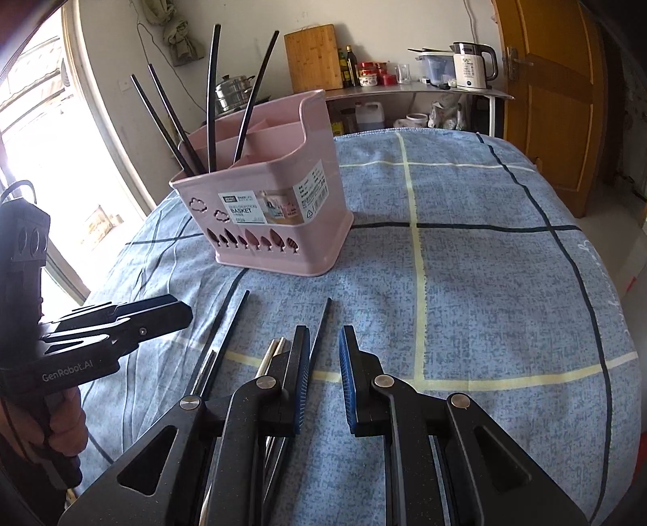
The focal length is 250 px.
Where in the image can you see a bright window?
[37, 134]

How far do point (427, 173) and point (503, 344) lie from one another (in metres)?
0.243

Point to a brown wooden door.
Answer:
[558, 101]

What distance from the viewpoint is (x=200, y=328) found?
0.670 ft

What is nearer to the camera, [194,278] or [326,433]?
[326,433]

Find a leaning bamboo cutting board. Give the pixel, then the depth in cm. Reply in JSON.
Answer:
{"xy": [313, 57], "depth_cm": 101.3}

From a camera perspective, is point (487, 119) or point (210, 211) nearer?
point (210, 211)

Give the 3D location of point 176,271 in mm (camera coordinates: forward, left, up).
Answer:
(269, 178, 0)

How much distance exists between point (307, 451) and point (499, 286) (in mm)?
178

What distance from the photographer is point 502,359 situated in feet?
0.400

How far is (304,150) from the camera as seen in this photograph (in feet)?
0.507

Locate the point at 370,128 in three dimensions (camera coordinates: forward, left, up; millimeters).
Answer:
(1224, -276, 810)

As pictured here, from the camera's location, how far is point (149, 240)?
14.22 inches

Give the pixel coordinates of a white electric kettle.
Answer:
[471, 67]

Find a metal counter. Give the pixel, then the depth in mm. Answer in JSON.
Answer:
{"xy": [404, 88], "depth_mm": 860}

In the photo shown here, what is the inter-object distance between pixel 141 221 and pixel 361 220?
1.516m

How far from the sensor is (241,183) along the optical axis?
0.548 ft

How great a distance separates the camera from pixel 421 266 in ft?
0.631

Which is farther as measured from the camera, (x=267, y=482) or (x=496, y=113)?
(x=496, y=113)

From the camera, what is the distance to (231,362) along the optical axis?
0.174 meters

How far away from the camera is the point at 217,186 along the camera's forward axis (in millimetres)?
176

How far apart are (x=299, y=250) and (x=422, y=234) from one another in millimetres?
115
